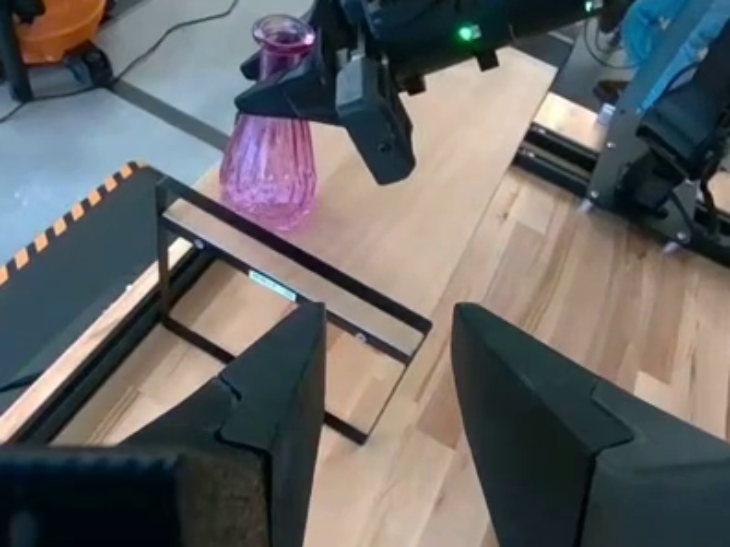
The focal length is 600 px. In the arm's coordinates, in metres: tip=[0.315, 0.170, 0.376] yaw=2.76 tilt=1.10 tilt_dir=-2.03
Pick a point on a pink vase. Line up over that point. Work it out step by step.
Pink vase: pixel (270, 148)
Going straight down, the gripper lands: below the picture
Gap right in the picture ≈ -0.033 m
Gap up in the picture ≈ 0.246 m
Picture right, in the arm's axes = (cos(yaw), sin(yaw)) = (cos(2.76), sin(2.76)) = (-0.928, 0.372)
Picture up, in the arm's axes = (-sin(yaw), cos(yaw)) = (-0.372, -0.928)
Move = gap right * picture right + gap up * picture up = -0.033 * (-0.928, 0.372) + 0.246 * (-0.372, -0.928) = (-0.061, -0.241) m
Goal = tip + move = (0.315, 0.170) + (-0.061, -0.241) = (0.254, -0.071) m
Distance to move = sqrt((-0.061)^2 + (-0.241)^2) = 0.249 m
Lined up before moving (within 0.02 m)? 0.249 >= 0.02, so no
